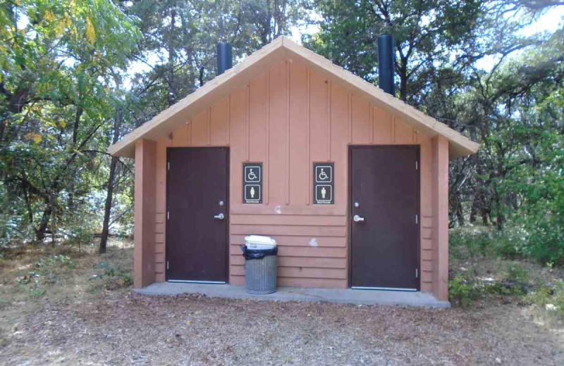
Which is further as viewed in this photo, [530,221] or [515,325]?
[530,221]

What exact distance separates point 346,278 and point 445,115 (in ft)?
27.1

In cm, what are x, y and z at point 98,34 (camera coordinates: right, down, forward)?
(-295, -238, 668)

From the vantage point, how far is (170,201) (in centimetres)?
691

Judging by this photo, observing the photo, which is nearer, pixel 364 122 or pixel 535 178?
pixel 364 122

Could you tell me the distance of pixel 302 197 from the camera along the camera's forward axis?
6.57m

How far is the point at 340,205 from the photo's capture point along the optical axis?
6469 millimetres

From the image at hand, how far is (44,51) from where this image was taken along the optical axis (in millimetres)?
7637

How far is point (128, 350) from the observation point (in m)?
4.32

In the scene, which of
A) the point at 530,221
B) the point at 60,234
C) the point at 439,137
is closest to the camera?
the point at 439,137

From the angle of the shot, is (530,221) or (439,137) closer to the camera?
(439,137)

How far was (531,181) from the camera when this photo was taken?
28.8ft

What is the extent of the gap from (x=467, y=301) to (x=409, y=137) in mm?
2497

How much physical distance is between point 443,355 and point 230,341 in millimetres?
2218

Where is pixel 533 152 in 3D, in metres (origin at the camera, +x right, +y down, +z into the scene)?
(6.21, -0.76, 10.28)

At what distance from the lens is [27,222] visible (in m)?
10.0

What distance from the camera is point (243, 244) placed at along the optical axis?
21.9ft

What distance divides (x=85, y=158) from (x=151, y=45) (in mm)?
4361

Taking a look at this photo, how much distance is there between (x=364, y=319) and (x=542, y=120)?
29.0ft

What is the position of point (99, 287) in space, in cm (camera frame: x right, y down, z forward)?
(-300, 172, 684)

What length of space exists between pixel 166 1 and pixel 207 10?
1.50 m

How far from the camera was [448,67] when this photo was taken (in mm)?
12383

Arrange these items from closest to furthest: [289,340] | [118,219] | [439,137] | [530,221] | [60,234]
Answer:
[289,340] → [439,137] → [530,221] → [60,234] → [118,219]
